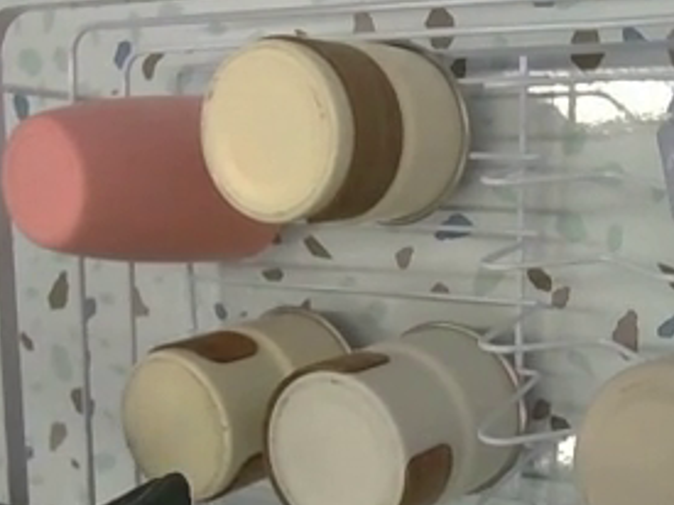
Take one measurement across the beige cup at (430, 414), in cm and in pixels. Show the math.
Physical span ≈ 10.8 cm
Opposite edges: (272, 482), (516, 378)
Span in pixels = √((516 - 272)² + (482 - 378)²) = 265 px
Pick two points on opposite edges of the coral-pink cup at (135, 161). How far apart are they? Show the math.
Physical span ≈ 6.4 cm
Opposite edges: (132, 100), (141, 259)
Span in pixels = √((141 - 132)² + (259 - 100)²) = 159 px
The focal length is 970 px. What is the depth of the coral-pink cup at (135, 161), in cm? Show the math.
Distance from the camera = focal length × physical span / span in pixels = 970 × 6.4 / 159 = 39.0 cm
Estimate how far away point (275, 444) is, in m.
0.37
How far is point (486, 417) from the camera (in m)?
0.38
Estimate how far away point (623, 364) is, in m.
0.41
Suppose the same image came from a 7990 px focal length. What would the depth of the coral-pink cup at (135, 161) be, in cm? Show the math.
Distance from the camera = focal length × physical span / span in pixels = 7990 × 6.4 / 159 = 321.6 cm
